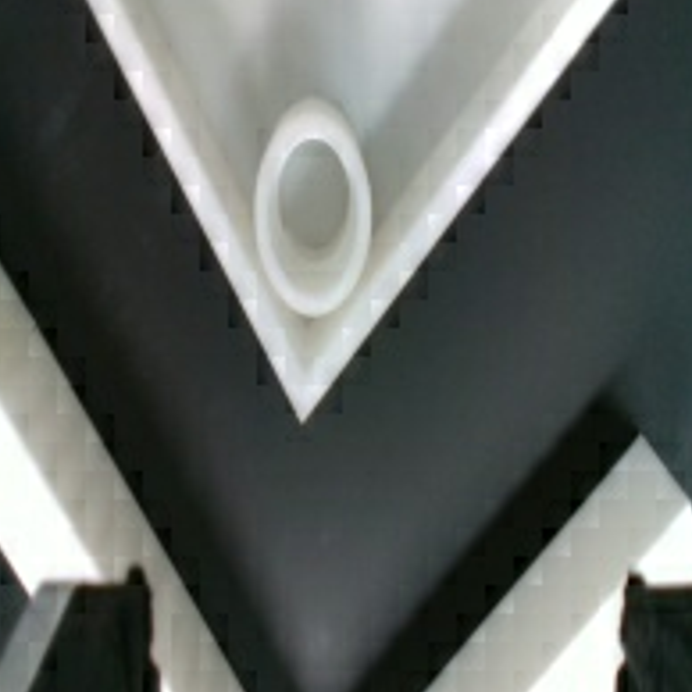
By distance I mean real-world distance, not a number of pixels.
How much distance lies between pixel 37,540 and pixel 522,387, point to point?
159 millimetres
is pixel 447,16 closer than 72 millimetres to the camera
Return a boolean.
False
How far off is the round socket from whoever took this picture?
178 millimetres
